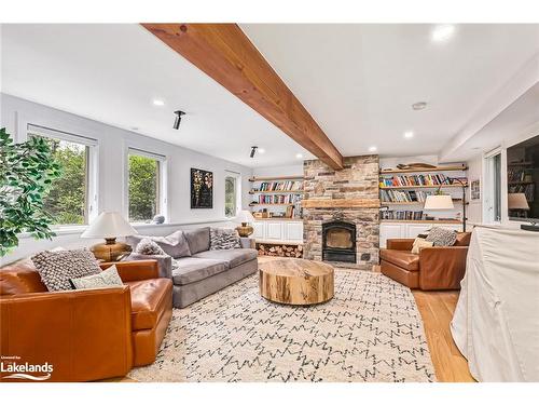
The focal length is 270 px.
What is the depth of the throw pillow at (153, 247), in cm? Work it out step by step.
Edges: (134, 251), (168, 255)
True span ≈ 39.9 cm
Span in the image = √((168 - 134)² + (255 - 251)²) = 34 px
Distance from the camera = focal length · true span / span in the image = 270 · 39.9 / 34 = 316.9 cm
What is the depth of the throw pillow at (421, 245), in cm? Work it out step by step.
Edges: (412, 245), (433, 245)
True span ≈ 32.5 cm
Span in the image = 433 - 412 = 21 px
Distance from the camera = focal length · true span / span in the image = 270 · 32.5 / 21 = 417.9 cm
